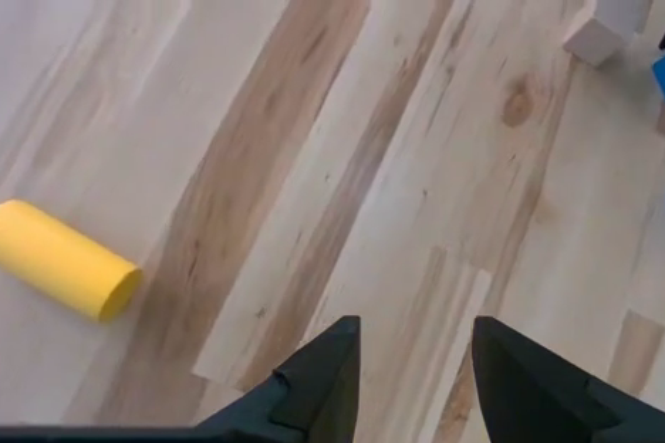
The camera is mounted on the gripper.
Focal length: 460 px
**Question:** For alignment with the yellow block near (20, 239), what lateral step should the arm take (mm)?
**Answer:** Approximately 167 millimetres left.

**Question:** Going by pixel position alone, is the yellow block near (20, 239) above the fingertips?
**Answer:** Yes.

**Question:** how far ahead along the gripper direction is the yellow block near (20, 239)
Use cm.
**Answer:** Estimated 9.0 centimetres.

